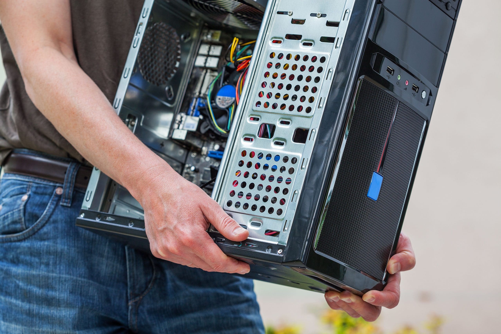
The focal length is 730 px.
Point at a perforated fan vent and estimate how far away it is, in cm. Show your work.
Position in the image: (291, 82)
Opposite edges: (259, 110), (327, 53)
Apparent size = sqrt((327 - 259)**2 + (110 - 53)**2) = 89 px
Actual size ~ 9.7 cm
Depth = focal length * actual size / apparent size = 730 * 9.7 / 89 = 79.6 cm
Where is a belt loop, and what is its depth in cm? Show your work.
Position in the image: (69, 184)
Opposite edges: (64, 206), (74, 162)
Apparent size = sqrt((74 - 64)**2 + (206 - 162)**2) = 45 px
Actual size ~ 5.9 cm
Depth = focal length * actual size / apparent size = 730 * 5.9 / 45 = 95.7 cm
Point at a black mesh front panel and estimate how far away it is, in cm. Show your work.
Position in the image: (360, 158)
Opposite edges: (354, 267), (390, 95)
Apparent size = sqrt((390 - 354)**2 + (267 - 95)**2) = 176 px
Actual size ~ 18.9 cm
Depth = focal length * actual size / apparent size = 730 * 18.9 / 176 = 78.4 cm
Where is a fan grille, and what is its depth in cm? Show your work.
Position in the image: (159, 53)
Opposite edges: (156, 84), (163, 22)
Apparent size = sqrt((163 - 156)**2 + (84 - 22)**2) = 62 px
Actual size ~ 8.6 cm
Depth = focal length * actual size / apparent size = 730 * 8.6 / 62 = 101.3 cm
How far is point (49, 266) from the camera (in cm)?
92.9
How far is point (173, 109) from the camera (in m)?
1.01
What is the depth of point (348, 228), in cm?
77.0
